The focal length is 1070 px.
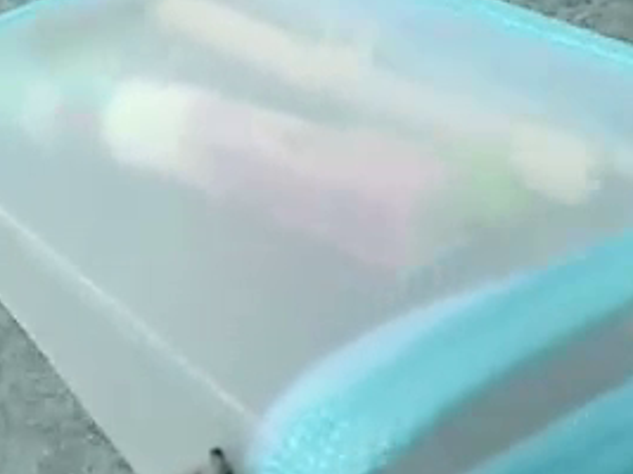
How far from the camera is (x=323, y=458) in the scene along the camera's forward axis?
4.36 inches

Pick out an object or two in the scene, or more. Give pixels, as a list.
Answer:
- pouch (382,280)

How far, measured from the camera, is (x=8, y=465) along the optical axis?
215 millimetres

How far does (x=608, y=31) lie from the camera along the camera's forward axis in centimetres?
27.5

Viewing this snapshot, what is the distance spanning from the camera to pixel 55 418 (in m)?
0.22
